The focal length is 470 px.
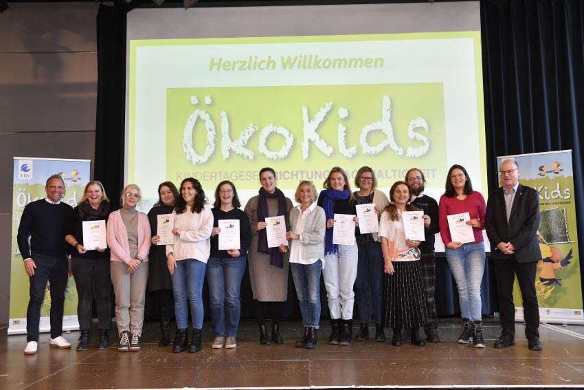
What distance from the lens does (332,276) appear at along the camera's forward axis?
4105 millimetres

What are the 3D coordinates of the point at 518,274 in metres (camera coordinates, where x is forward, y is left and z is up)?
(3.91, -1.88, -0.66)

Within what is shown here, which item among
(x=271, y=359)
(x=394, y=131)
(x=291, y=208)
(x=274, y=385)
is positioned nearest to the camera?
(x=274, y=385)

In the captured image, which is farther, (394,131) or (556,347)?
(394,131)

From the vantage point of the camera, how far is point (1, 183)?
20.6 ft

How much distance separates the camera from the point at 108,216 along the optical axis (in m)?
4.37

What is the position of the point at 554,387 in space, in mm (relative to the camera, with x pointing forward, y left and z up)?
(2836, -1583, -1162)

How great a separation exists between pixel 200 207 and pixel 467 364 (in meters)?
2.44

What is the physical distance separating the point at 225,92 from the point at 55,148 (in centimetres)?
248

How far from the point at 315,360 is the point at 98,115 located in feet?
14.5

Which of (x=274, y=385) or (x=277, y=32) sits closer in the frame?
(x=274, y=385)

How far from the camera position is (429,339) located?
4.23 metres

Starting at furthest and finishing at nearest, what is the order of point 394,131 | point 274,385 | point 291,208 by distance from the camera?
1. point 394,131
2. point 291,208
3. point 274,385

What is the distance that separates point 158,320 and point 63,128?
2879mm

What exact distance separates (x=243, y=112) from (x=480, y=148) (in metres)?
2.94

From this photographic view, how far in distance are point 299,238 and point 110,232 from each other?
1.68 metres

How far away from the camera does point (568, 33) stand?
5.99m

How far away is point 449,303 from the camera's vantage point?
5.75m

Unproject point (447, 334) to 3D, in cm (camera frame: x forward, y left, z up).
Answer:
(464, -154, -138)

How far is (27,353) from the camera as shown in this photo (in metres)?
4.11

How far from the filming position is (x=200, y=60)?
5965 millimetres

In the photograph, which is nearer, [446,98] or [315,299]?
[315,299]

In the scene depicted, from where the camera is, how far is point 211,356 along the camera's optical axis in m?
3.81
